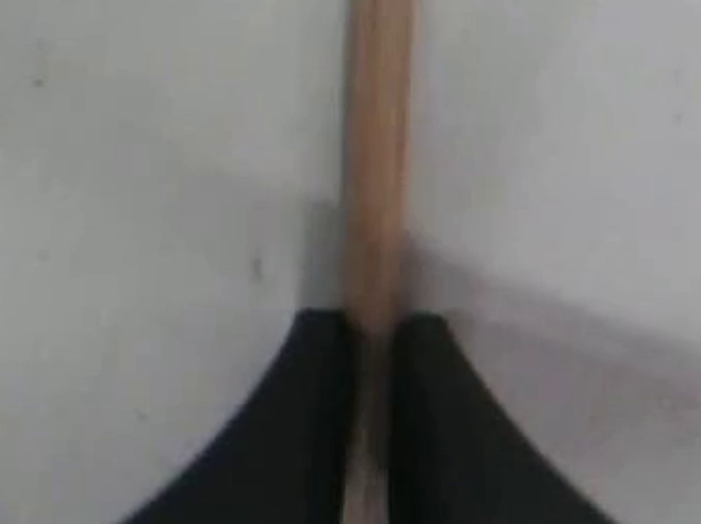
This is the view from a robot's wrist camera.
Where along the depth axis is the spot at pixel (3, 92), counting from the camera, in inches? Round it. From where the picture was taken, the spot at pixel (3, 92) is about 4 in away.
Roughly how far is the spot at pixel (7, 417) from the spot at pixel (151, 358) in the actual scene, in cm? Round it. The spot at pixel (7, 417) and the spot at pixel (151, 358) sit about 2 cm from each other.
